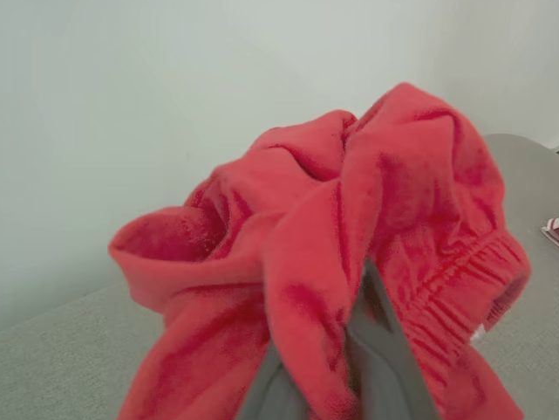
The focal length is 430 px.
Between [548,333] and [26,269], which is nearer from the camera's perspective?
[548,333]

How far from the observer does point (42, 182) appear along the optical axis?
1.547ft

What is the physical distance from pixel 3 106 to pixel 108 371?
25.9 centimetres

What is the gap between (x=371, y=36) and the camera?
2.005 ft

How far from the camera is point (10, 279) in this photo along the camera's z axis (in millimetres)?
504

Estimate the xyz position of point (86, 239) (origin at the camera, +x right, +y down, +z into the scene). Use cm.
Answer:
(-22.8, 3.7, 53.2)

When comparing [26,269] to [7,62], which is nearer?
[7,62]

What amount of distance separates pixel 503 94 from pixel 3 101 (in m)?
0.860

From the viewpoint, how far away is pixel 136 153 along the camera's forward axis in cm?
51.2

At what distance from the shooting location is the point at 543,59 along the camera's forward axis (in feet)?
2.898

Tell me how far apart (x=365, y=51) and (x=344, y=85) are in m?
0.054

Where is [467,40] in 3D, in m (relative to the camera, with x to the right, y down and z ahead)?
(0.324, -0.291, 0.722)

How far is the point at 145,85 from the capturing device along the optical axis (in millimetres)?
481

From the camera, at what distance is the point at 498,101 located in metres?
0.868

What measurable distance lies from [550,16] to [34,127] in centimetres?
90.9

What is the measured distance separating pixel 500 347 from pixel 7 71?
0.521 metres

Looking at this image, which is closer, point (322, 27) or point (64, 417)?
point (64, 417)

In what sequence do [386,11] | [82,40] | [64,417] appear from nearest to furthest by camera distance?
[64,417]
[82,40]
[386,11]

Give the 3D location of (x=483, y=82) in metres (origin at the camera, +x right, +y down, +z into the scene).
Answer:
(0.395, -0.248, 0.803)

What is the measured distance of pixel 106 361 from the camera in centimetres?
40.0

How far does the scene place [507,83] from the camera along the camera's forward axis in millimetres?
853

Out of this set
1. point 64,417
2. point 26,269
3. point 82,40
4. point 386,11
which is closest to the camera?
point 64,417

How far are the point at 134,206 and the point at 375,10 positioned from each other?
41.1 cm
